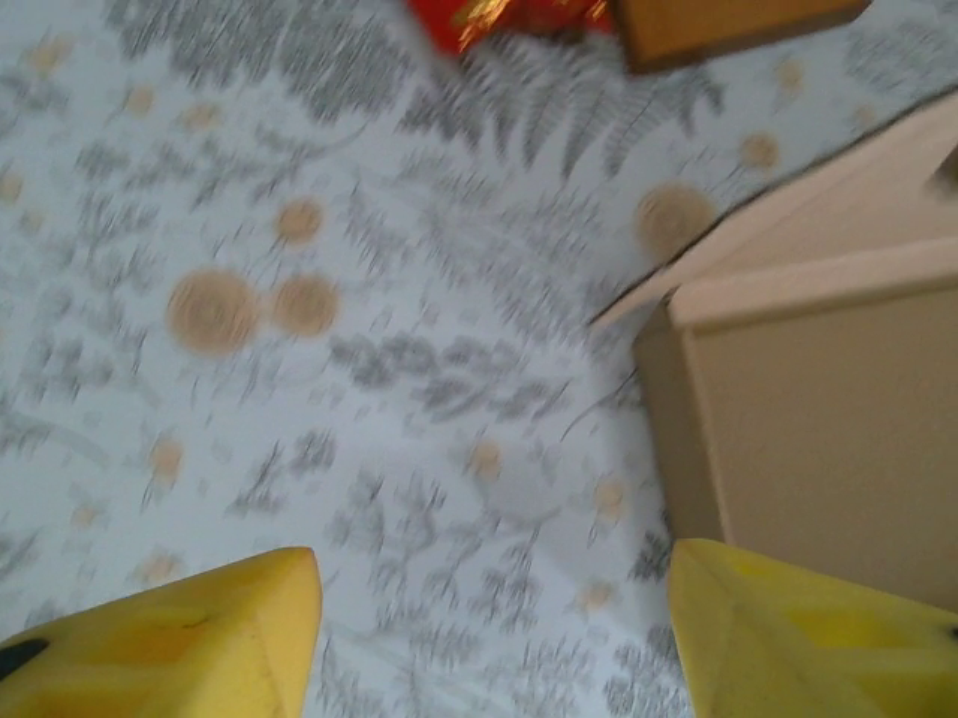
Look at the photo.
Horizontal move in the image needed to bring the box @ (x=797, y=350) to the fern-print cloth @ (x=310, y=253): left.
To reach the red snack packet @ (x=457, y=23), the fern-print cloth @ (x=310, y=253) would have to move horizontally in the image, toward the right.
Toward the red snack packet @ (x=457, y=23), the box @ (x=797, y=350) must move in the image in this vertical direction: up.
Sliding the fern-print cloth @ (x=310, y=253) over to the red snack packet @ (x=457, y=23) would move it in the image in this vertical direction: up.
